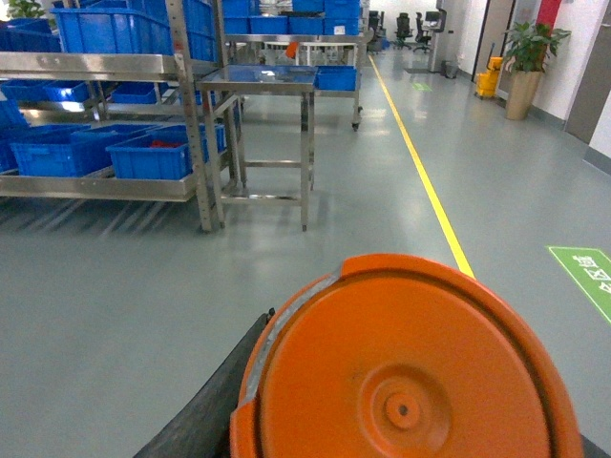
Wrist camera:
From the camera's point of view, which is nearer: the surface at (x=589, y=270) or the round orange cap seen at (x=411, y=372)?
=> round orange cap seen at (x=411, y=372)
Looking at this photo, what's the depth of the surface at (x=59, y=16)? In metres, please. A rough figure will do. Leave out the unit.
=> 1.49
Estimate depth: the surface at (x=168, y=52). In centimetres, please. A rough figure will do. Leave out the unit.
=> 178
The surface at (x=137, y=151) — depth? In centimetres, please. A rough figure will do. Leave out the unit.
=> 180
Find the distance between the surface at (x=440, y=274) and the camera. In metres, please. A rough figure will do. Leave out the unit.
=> 0.07
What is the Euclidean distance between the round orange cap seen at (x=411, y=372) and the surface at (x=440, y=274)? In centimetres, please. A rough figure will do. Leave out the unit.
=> 2
